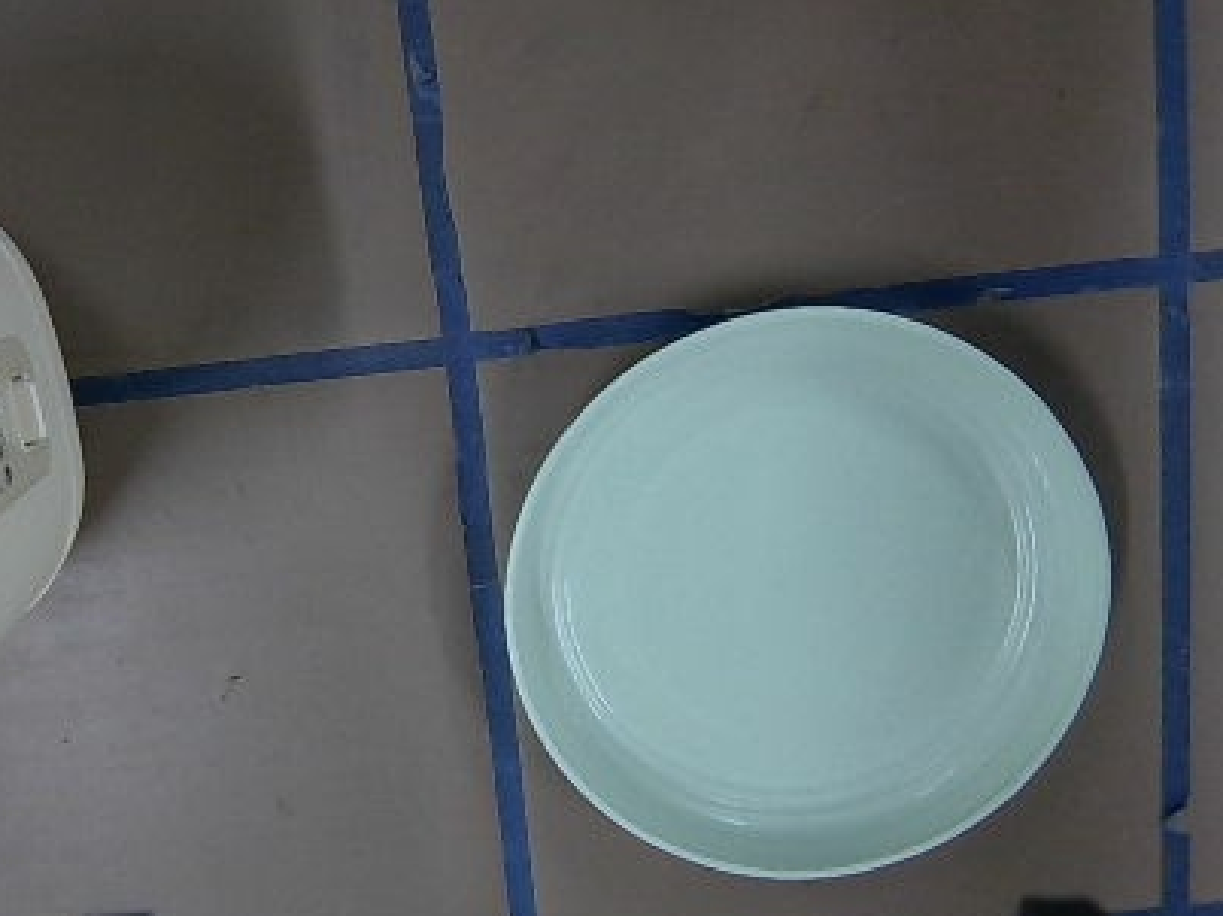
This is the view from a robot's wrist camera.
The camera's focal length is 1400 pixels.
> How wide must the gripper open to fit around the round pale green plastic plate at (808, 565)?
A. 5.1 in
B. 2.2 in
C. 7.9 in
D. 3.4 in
C
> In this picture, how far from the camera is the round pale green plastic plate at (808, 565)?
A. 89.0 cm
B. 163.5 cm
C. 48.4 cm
C
